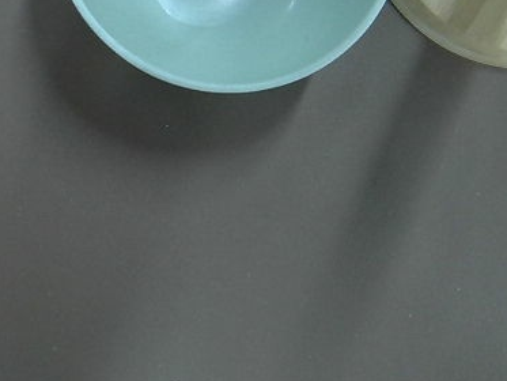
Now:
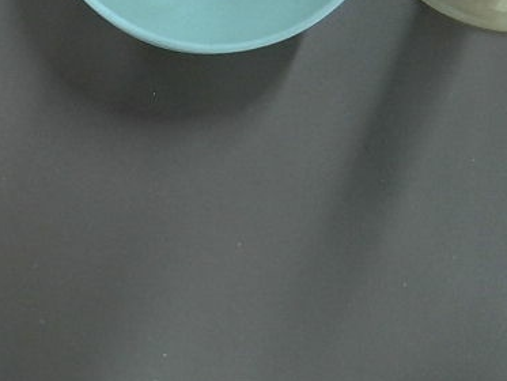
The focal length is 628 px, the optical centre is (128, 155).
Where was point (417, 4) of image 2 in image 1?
[425, 42]
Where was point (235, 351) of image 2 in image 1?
[244, 380]
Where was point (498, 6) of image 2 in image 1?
[502, 44]
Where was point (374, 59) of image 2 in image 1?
[381, 94]
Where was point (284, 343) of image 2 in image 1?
[292, 372]
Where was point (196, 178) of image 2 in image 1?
[207, 209]
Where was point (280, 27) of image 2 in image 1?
[292, 68]
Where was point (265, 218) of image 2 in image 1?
[274, 249]
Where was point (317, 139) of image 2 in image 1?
[325, 172]
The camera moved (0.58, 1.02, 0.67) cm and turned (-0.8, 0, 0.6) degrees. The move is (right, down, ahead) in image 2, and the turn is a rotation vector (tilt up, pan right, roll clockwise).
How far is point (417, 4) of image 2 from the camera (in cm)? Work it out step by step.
Same point in image 1: (425, 42)
Lens distortion: small
With the camera's turn undone = (425, 42) rotated by (0.8, 0, -0.6) degrees = (425, 30)
Parallax in y = 30 - 4 = 26 px
Pixels from centre = 30 - 155 = -125 px
Depth = (focal length * move down - pixels from centre * move ahead) / parallax = (628 * 1.02 - (-125) * 0.67) / 26 = (640.56 - (-83.75)) / 26 = 724.31 / 26 = 27.9 cm
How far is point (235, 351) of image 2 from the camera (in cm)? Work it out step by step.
Same point in image 1: (244, 380)
Lens distortion: small
With the camera's turn undone = (244, 380) rotated by (0.8, 0, -0.6) degrees = (246, 369)
Parallax in y = 369 - 351 = 18 px
Pixels from centre = 369 - 155 = 214 px
Depth = (focal length * move down - pixels from centre * move ahead) / parallax = (628 * 1.02 - 214 * 0.67) / 18 = (640.56 - 143.38) / 18 = 497.18 / 18 = 27.6 cm
